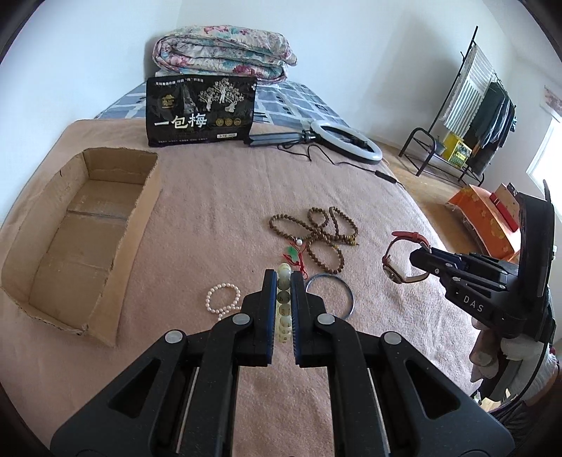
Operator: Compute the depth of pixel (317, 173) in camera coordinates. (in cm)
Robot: 46.0 centimeters.
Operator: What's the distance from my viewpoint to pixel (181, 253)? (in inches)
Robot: 9.6 inches.
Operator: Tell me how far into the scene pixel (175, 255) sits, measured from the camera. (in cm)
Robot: 23.9 centimeters.
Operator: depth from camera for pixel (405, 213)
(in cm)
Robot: 45.5 centimeters.
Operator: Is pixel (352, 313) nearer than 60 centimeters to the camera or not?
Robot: Yes.
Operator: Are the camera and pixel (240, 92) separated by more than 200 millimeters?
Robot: Yes.
